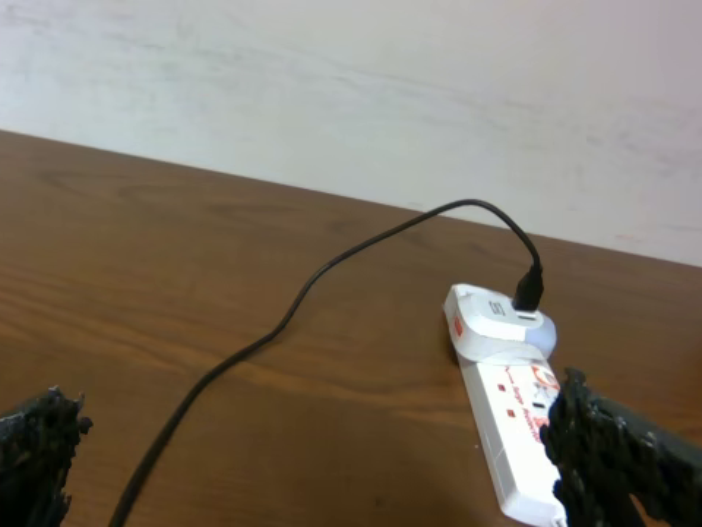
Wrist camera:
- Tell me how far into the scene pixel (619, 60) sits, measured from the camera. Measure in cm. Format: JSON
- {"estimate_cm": 54.1}
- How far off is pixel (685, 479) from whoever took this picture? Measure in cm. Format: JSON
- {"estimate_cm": 6.7}
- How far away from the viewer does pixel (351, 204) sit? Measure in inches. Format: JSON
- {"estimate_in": 23.0}
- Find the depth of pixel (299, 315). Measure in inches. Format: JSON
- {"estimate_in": 15.1}
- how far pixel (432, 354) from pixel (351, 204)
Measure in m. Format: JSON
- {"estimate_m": 0.263}
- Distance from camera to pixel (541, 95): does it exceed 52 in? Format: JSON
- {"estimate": false}
